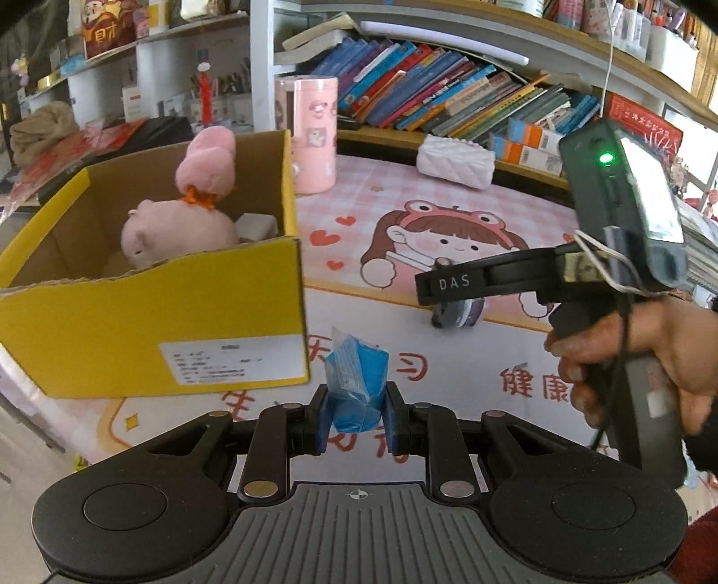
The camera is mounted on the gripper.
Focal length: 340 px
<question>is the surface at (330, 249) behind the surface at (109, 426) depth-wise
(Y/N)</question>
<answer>Y</answer>
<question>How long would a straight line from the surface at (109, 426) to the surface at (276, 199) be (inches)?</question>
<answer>10.6</answer>
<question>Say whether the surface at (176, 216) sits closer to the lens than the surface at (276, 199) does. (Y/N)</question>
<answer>Y</answer>
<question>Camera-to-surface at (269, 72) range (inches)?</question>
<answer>19.2</answer>
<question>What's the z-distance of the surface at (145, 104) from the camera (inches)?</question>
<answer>24.8</answer>
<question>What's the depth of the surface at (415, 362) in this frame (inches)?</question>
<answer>9.7</answer>
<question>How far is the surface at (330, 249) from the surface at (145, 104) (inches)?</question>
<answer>30.9</answer>
